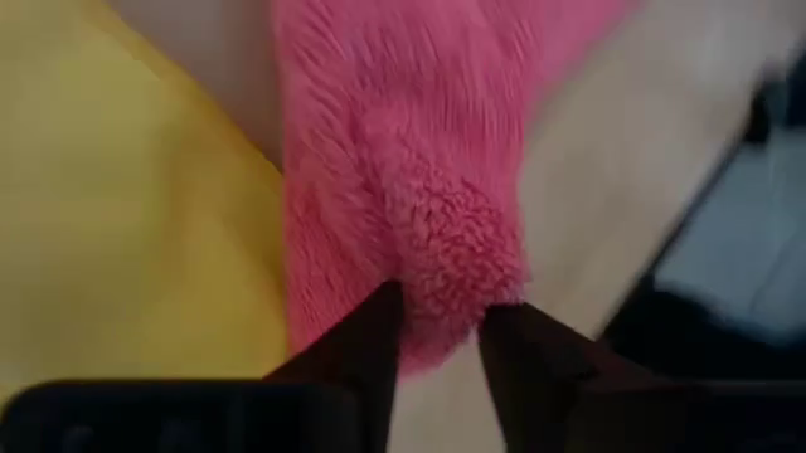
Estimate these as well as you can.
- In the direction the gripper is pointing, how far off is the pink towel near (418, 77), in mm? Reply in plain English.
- The approach depth from the fingertips to the pink towel near (418, 77) is about 27 mm.
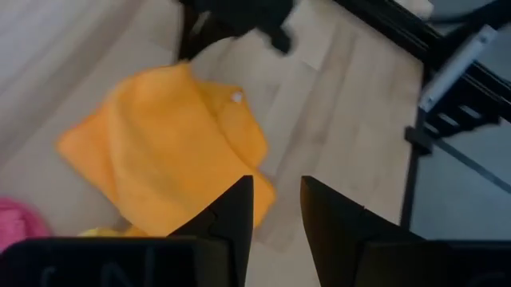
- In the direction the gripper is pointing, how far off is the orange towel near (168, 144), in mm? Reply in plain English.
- The approach depth from the fingertips to the orange towel near (168, 144) is about 176 mm.
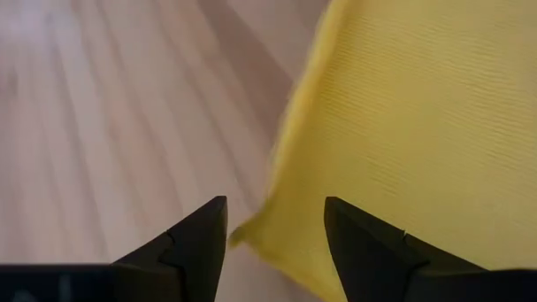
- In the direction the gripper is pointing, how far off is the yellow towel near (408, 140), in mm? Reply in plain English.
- The approach depth from the fingertips to the yellow towel near (408, 140) is about 18 mm.
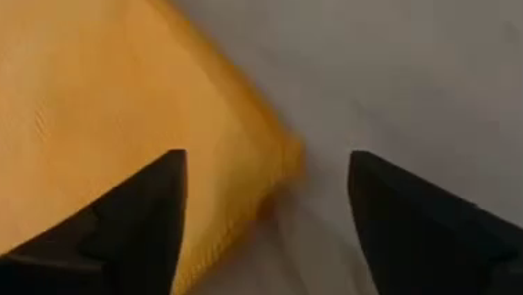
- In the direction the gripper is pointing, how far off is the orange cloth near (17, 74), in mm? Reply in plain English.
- The approach depth from the fingertips to the orange cloth near (17, 74) is about 74 mm.
